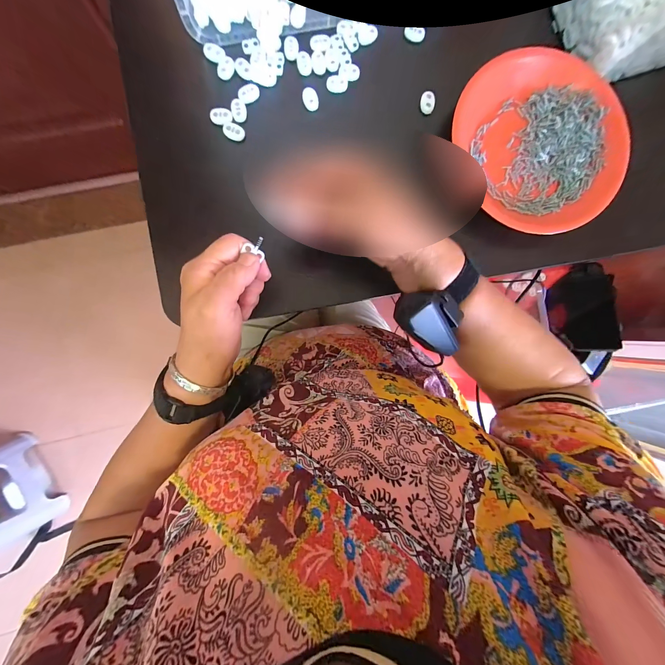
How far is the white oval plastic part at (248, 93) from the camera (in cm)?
29.8
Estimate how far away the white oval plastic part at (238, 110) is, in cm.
29.8
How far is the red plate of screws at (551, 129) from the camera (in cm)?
30.6
